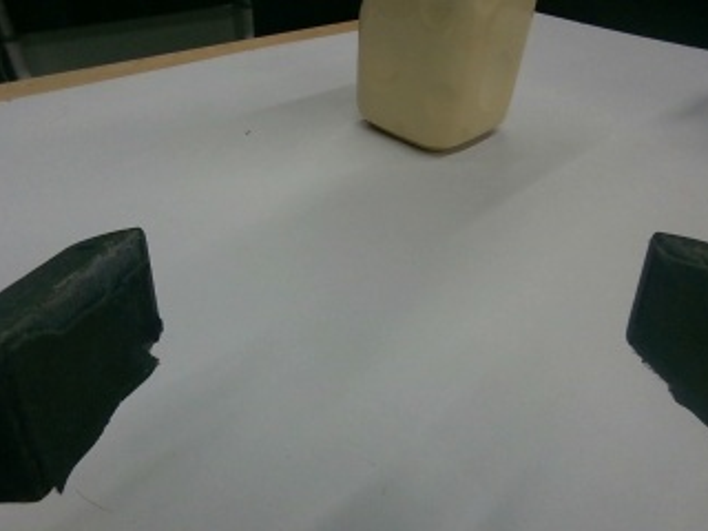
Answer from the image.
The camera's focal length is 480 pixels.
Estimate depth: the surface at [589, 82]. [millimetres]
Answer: 416 mm
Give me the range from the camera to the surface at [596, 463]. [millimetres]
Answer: 141 mm
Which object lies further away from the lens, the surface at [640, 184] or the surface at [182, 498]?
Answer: The surface at [640, 184]
